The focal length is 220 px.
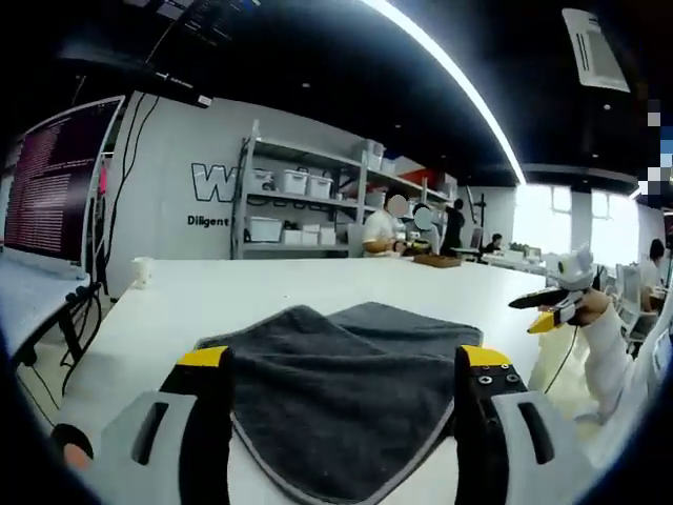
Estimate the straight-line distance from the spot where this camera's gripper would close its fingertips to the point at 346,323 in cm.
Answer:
35.2

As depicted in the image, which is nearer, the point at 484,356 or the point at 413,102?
the point at 484,356

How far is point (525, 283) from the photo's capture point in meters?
1.003

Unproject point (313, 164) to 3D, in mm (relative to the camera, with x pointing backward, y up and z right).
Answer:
(-2984, 1236, -377)

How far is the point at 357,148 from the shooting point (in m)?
3.135

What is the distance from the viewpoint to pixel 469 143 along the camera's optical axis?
3372mm

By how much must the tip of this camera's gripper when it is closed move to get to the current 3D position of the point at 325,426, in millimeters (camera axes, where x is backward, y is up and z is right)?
(-54, -131, -13)

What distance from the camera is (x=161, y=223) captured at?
194.1 centimetres

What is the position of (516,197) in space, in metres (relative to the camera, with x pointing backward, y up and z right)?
(-4.805, 1.575, 5.111)

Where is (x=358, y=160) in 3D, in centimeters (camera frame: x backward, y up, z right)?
(-311.7, 135.7, 26.2)

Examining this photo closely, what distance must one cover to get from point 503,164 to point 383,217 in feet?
14.262

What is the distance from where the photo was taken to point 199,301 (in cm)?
47.2

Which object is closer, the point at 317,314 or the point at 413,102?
the point at 317,314

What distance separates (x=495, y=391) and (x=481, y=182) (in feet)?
23.099

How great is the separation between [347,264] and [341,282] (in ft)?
1.382

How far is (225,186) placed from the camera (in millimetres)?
2406

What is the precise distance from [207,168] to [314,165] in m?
1.528

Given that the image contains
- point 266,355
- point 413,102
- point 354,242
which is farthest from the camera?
point 413,102

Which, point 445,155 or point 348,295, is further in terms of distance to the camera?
point 445,155

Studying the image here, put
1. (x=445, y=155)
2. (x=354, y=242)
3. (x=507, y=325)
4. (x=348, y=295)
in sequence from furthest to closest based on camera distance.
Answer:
1. (x=445, y=155)
2. (x=354, y=242)
3. (x=348, y=295)
4. (x=507, y=325)

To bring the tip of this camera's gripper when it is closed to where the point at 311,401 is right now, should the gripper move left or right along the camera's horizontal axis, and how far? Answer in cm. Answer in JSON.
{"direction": "left", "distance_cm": 2.9}

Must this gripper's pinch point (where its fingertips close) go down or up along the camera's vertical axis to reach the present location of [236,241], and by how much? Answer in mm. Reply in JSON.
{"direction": "up", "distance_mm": 173}

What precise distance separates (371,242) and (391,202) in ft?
1.443

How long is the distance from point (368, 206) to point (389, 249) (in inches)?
55.65

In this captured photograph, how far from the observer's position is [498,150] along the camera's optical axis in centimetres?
334.7

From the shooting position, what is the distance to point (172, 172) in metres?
1.932

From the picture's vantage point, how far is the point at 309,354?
0.307m
